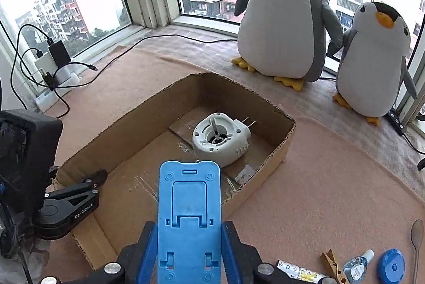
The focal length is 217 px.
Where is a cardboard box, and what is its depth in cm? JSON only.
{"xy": [140, 152], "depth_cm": 31.0}
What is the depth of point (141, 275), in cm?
7.7
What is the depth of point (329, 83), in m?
0.352
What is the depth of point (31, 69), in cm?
38.2
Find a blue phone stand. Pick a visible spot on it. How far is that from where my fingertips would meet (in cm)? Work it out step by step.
Where the fingertips would meet: pixel (190, 231), depth ≈ 12.9 cm
Blue phone stand: pixel (189, 226), depth ≈ 11.6 cm
Ahead = object depth - fingertip depth = 11.6 - 12.9 = -1.3 cm
Right of the fingertips ≈ -0.1 cm
Down from the fingertips ≈ -0.6 cm
Distance = sqrt(ahead^2 + right^2 + down^2) = sqrt((-1.3)^2 + (-0.1)^2 + (-0.6)^2) = 1.4 cm
